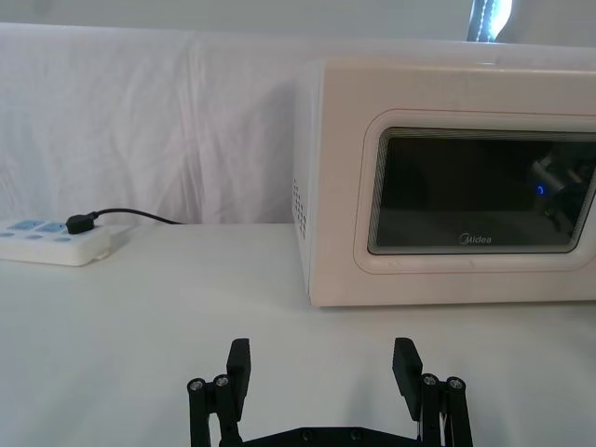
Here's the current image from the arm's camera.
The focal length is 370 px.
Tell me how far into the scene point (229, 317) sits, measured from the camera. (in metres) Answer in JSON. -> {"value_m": 0.382}
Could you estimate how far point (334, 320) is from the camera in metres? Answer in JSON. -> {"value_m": 0.381}
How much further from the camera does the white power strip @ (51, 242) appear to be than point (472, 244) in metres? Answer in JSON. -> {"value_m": 0.095}
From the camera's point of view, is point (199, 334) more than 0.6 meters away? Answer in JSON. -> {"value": false}
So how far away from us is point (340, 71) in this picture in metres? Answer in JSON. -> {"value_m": 0.295}
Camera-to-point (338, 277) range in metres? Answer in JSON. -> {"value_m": 0.370}
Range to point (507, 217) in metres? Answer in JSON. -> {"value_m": 0.369}
